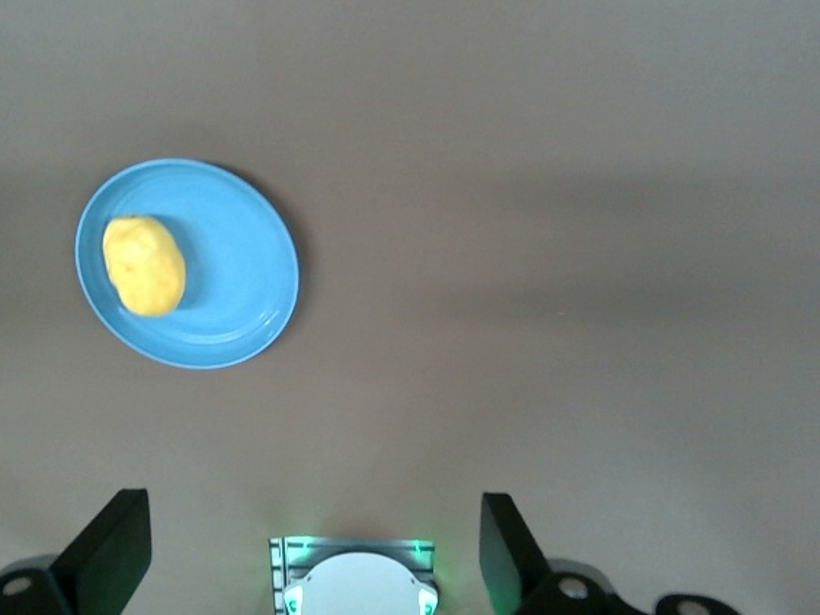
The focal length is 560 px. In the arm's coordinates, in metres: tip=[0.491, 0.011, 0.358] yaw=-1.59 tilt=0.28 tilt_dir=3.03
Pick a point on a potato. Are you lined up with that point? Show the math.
Potato: at (144, 266)
Spot straight below the gripper: (352, 210)
Offset right in the image ≈ -0.171 m
Offset up in the image ≈ -0.035 m
Image right, in the arm's axes = (cos(yaw), sin(yaw)) = (cos(-1.59), sin(-1.59)) = (-0.019, -1.000)
Image up, in the arm's axes = (-sin(yaw), cos(yaw)) = (1.000, -0.019)
Move = offset right × image right + offset up × image up = -0.171 × (-0.019, -1.000) + (-0.035) × (1.000, -0.019) = (-0.032, 0.172) m
Goal = tip + move = (0.491, 0.011) + (-0.032, 0.172) = (0.459, 0.183) m
Length of the move = √((-0.032)² + 0.172²) = 0.175 m
Lined up (within 0.02 m)? 0.175 ≥ 0.02, so no
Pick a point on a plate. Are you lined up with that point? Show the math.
Plate: at (240, 284)
Spot straight below the gripper: (352, 210)
Offset right in the image ≈ -0.104 m
Offset up in the image ≈ -0.068 m
Image right, in the arm's axes = (cos(yaw), sin(yaw)) = (cos(-1.59), sin(-1.59)) = (-0.019, -1.000)
Image up, in the arm's axes = (-sin(yaw), cos(yaw)) = (1.000, -0.019)
Move = offset right × image right + offset up × image up = -0.104 × (-0.019, -1.000) + (-0.068) × (1.000, -0.019) = (-0.066, 0.105) m
Goal = tip + move = (0.491, 0.011) + (-0.066, 0.105) = (0.425, 0.116) m
Length of the move = √((-0.066)² + 0.105²) = 0.124 m
Lined up (within 0.02 m)? 0.124 ≥ 0.02, so no
